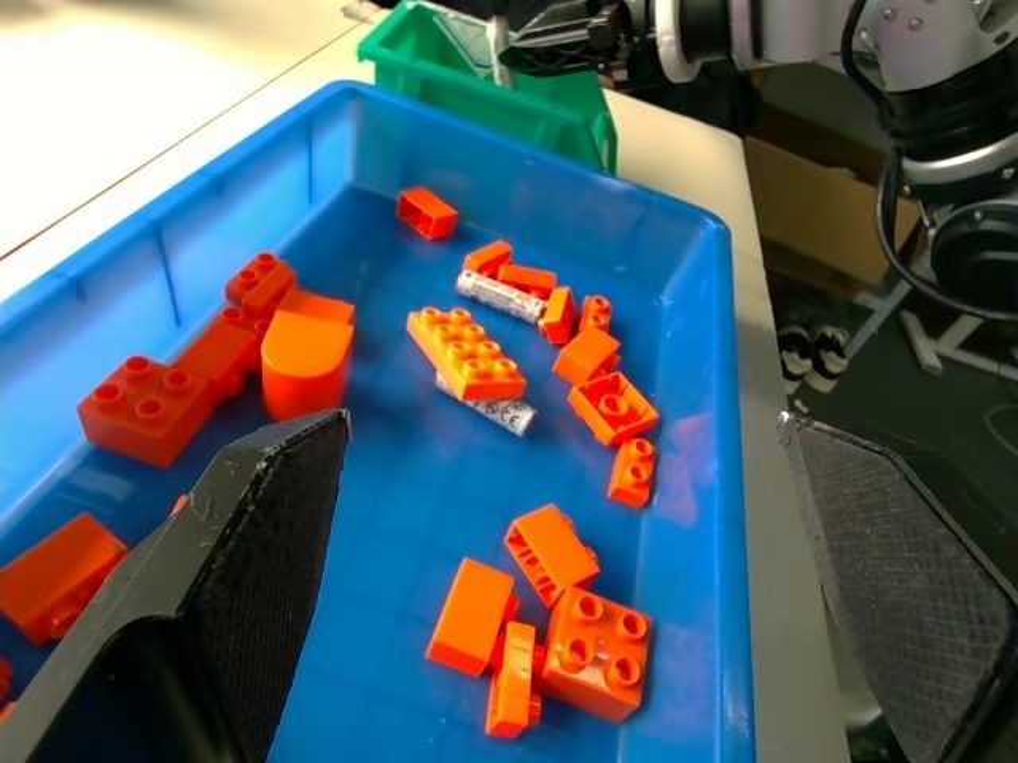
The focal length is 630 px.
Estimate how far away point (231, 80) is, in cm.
43.0
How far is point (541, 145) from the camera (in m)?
0.361
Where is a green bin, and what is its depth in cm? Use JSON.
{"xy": [560, 115], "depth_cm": 34.9}
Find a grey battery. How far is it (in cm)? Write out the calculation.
Position in the image: (479, 286)
Edge pixels: (459, 279), (543, 314)
Size in pixels = √((543 - 459)² + (314 - 279)²) = 91 px
Actual size ≈ 4.5 cm
Distance = focal length · actual size / size in pixels = 630 · 4.5 / 91 = 31.2 cm
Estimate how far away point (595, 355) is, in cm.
29.7
